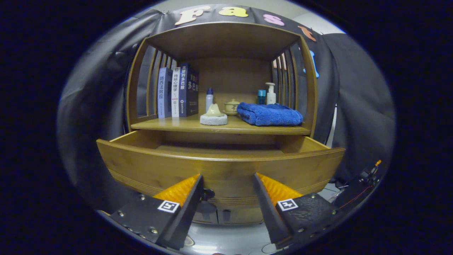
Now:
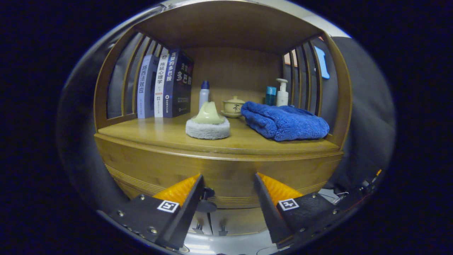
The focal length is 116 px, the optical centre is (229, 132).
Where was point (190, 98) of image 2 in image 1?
[197, 101]
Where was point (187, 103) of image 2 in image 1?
[196, 106]
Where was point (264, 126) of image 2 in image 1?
[249, 117]
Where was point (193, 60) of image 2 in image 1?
[198, 70]
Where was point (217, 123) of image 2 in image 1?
[219, 116]
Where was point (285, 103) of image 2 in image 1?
[273, 102]
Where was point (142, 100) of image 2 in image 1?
[162, 103]
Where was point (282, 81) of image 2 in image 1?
[270, 84]
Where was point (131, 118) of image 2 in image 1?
[154, 117]
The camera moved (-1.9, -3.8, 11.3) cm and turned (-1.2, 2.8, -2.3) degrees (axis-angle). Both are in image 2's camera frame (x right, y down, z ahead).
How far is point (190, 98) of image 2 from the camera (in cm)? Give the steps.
In image 1: (197, 101)
Lens distortion: too large to triangulate
Depth by eye ≈ 43.4 cm
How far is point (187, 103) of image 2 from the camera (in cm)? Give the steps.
In image 1: (196, 106)
Lens distortion: too large to triangulate
Depth by eye ≈ 41.7 cm
